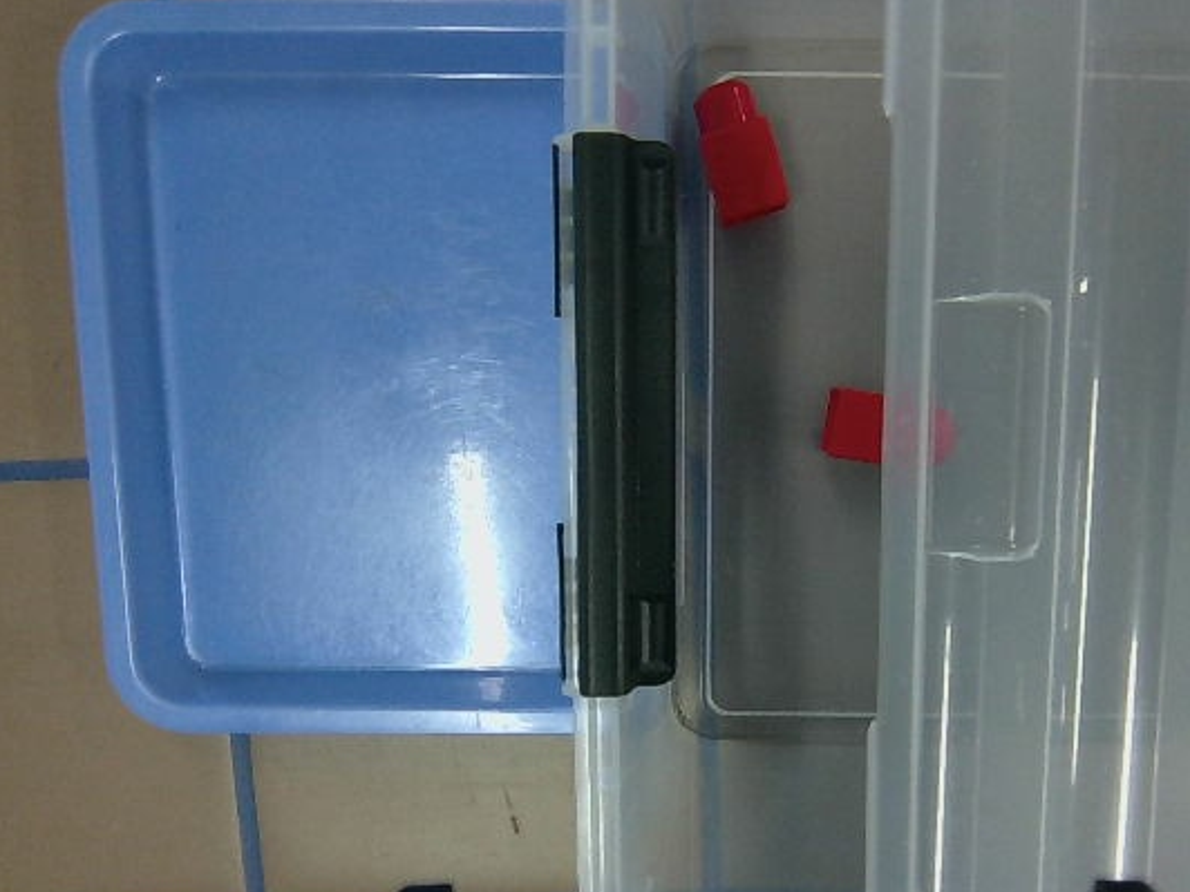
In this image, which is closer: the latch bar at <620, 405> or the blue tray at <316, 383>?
latch bar
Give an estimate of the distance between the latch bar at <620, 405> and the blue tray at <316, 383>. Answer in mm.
233
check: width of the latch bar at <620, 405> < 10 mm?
nope
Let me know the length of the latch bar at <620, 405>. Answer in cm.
17.7
